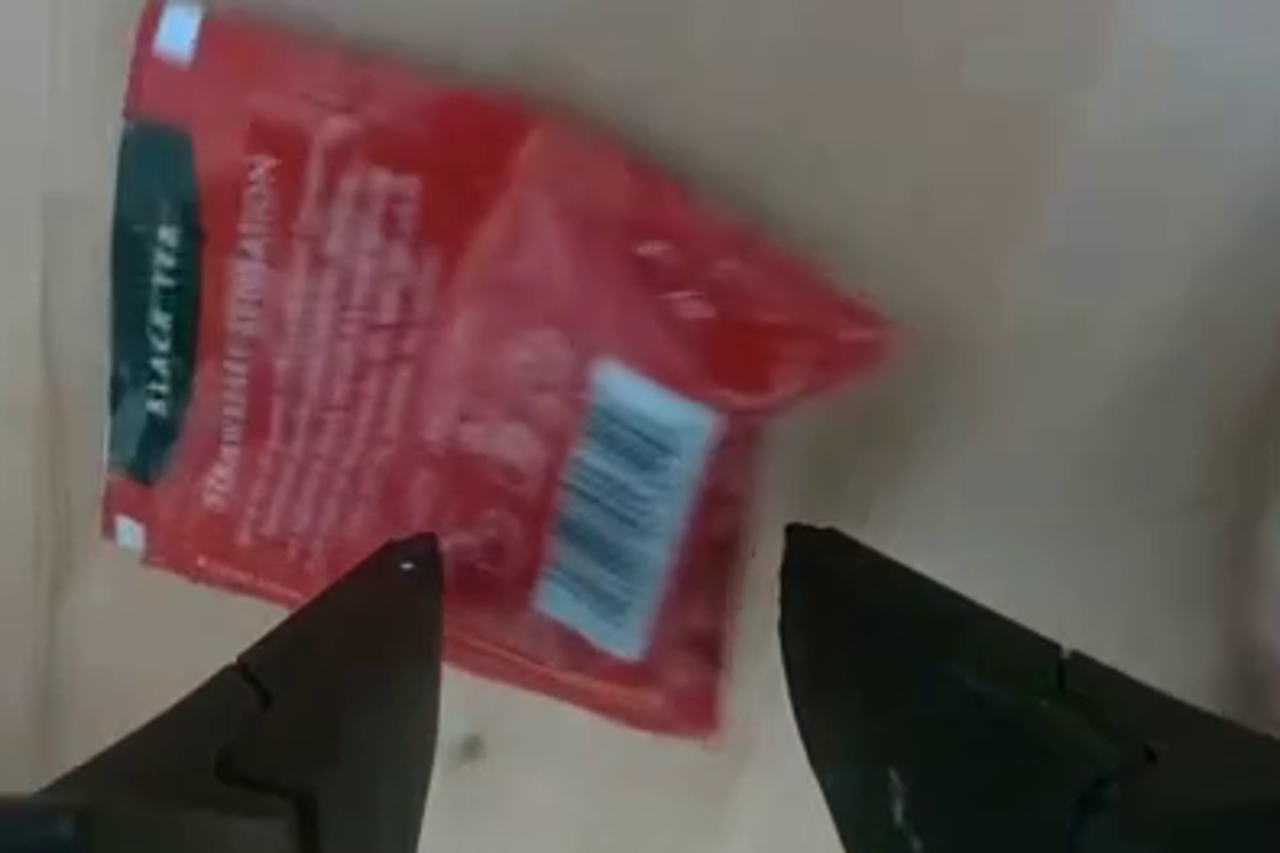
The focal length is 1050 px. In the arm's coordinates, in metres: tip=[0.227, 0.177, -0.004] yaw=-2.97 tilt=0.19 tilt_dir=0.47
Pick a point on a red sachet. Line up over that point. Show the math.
Red sachet: pixel (445, 413)
Where the gripper would land: (601, 556)
Gap right in the picture ≈ -0.017 m
Gap up in the picture ≈ 0.016 m
Picture right, in the arm's axes = (cos(yaw), sin(yaw)) = (cos(-2.97), sin(-2.97)) = (-0.985, -0.171)
Picture up, in the arm's axes = (-sin(yaw), cos(yaw)) = (0.171, -0.985)
Move = gap right × picture right + gap up × picture up = -0.017 × (-0.985, -0.171) + 0.016 × (0.171, -0.985) = (0.019, -0.013) m
New position = tip + move = (0.227, 0.177) + (0.019, -0.013) = (0.246, 0.164) m
Distance to move = √(0.019² + (-0.013)²) = 0.023 m
Lined up already (within 0.02 m)? 0.023 ≥ 0.02, so no
